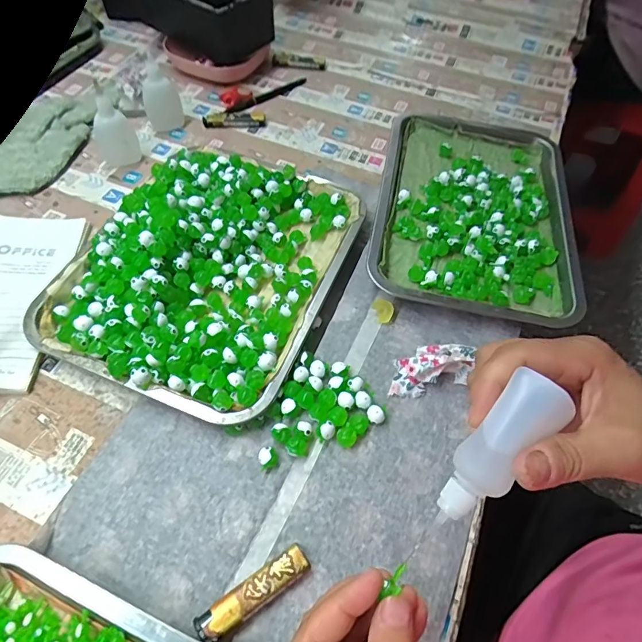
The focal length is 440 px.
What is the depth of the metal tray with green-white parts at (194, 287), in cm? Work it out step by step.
Opposite edges: (246, 158), (130, 391)
True span ~ 26.0 cm
Span in pixels = sqrt((246 - 130)**2 + (391 - 158)**2) = 260 px
Depth = focal length * true span / span in pixels = 440 * 26.0 / 260 = 44.0 cm
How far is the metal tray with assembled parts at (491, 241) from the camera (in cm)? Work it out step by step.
Opposite edges: (367, 257), (579, 258)
True span ~ 24.4 cm
Span in pixels = sqrt((579 - 367)**2 + (258 - 257)**2) = 212 px
Depth = focal length * true span / span in pixels = 440 * 24.4 / 212 = 50.6 cm
